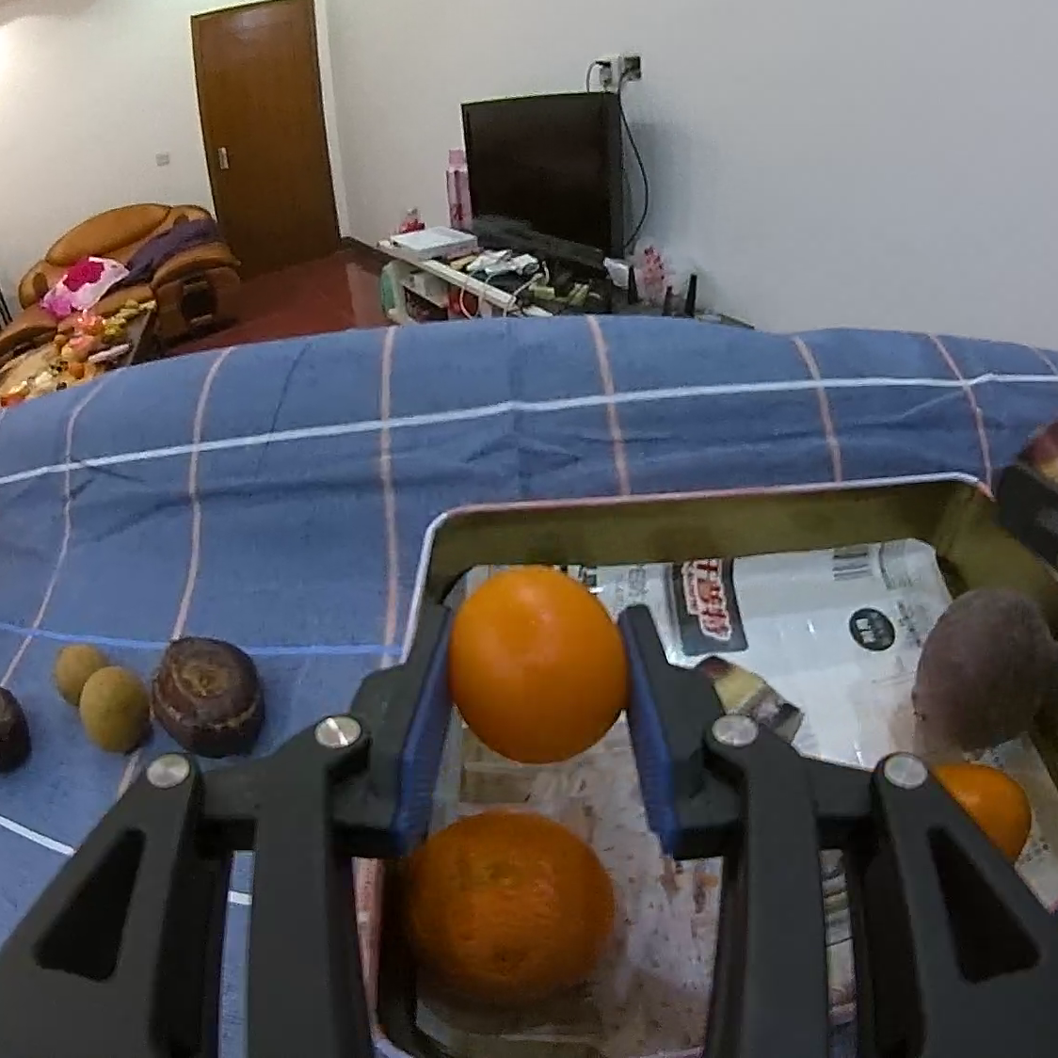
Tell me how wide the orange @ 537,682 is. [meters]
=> 0.03 meters
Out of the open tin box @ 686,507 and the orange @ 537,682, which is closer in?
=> the orange
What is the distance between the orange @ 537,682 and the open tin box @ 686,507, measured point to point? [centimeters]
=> 10 centimeters
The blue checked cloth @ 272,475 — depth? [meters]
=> 0.22 meters
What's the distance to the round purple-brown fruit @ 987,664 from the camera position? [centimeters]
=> 12 centimeters
